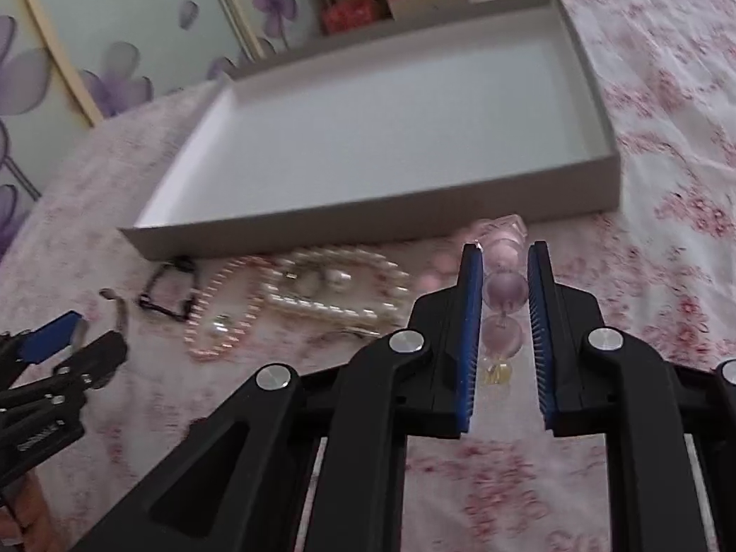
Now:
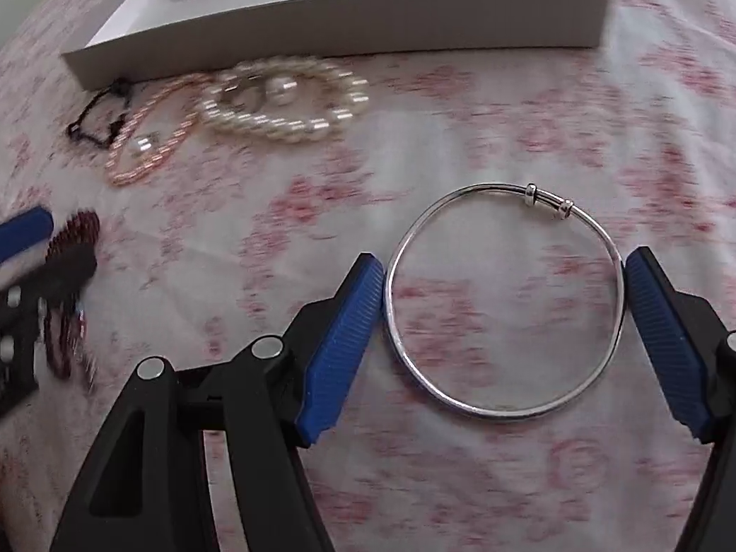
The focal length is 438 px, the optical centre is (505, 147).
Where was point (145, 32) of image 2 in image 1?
[203, 223]
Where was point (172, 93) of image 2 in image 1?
[236, 274]
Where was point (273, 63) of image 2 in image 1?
[328, 252]
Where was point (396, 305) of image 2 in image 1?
[464, 463]
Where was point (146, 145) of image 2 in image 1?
[222, 327]
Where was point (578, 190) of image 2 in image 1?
hidden
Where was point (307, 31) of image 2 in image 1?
[354, 226]
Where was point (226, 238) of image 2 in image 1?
hidden
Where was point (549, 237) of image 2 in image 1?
hidden
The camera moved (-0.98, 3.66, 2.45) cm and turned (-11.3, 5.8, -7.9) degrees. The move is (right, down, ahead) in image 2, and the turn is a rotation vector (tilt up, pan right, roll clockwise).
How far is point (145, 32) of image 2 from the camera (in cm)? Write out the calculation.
Match in image 1: (203, 223)
Lens distortion: too large to triangulate
Estimated depth ≈ 15.5 cm
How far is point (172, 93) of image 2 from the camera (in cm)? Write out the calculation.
Match in image 1: (236, 274)
Lens distortion: too large to triangulate
Estimated depth ≈ 17.7 cm
